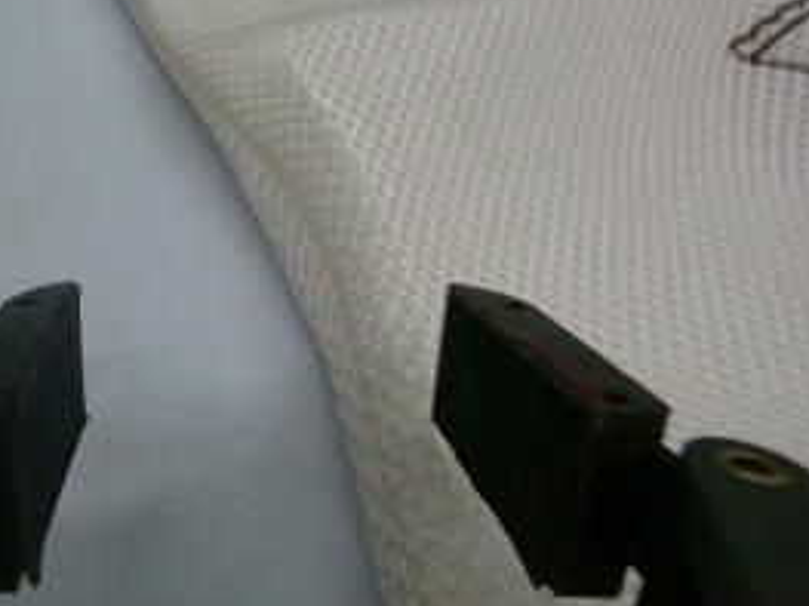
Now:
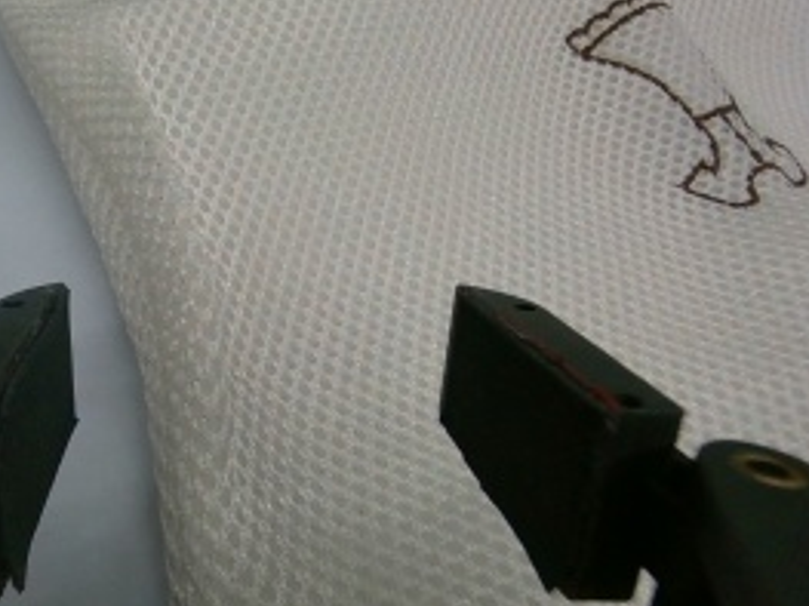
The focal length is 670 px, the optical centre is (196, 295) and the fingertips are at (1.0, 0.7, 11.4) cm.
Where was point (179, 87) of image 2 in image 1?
[345, 96]
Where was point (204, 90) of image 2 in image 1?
[368, 99]
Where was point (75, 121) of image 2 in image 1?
[247, 129]
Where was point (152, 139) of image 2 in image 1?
[329, 136]
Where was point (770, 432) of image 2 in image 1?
out of view
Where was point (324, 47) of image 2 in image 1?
[482, 58]
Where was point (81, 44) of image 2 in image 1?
[251, 60]
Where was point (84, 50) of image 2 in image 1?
[254, 65]
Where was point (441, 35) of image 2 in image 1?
[598, 45]
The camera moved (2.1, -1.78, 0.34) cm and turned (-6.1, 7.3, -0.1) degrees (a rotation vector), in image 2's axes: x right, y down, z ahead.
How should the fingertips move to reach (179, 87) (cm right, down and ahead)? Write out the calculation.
Match in image 1: (345, 96)
Lens distortion: small
Without the rotation = (345, 96) rotated by (6.1, -7.3, 0.1) degrees = (262, 21)
Disparity in x = 262 - 179 = 83 px
Pixels from centre = 262 - 196 = 66 px
Depth = (focal length × move right - pixels from centre × move ahead) / disparity = (670 × 2.1 - 66 × 0.34) / 83 = (1407 - 22.44) / 83 = 1384.56 / 83 = 16.7 cm
Right of the camera = (x - centre x) × depth / focal length = (179 - 196) × 16.7 / 670 = -0.4 cm
Down from the camera = (y - centre y) × depth / focal length = (87 - 295) × 16.7 / 670 = -5.2 cm
Offset = (right, down, depth) - fingertips = (-0.4, -5.2, 16.7) - (1.0, 0.7, 11.4) = (-1.4, -5.9, 5.3) cm
Between the fingers? no
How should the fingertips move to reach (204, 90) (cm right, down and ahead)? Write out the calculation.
Match in image 1: (368, 99)
Lens distortion: small
Without the rotation = (368, 99) rotated by (6.1, -7.3, 0.1) degrees = (284, 25)
Disparity in x = 284 - 204 = 80 px
Pixels from centre = 284 - 196 = 88 px
Depth = (focal length × move right - pixels from centre × move ahead) / disparity = (670 × 2.1 - 88 × 0.34) / 80 = (1407 - 29.92) / 80 = 1377.08 / 80 = 17.2 cm
Right of the camera = (x - centre x) × depth / focal length = (204 - 196) × 17.2 / 670 = 0.2 cm
Down from the camera = (y - centre y) × depth / focal length = (90 - 295) × 17.2 / 670 = -5.3 cm
Offset = (right, down, depth) - fingertips = (0.2, -5.3, 17.2) - (1.0, 0.7, 11.4) = (-0.8, -6.0, 5.8) cm
Between the fingers? no
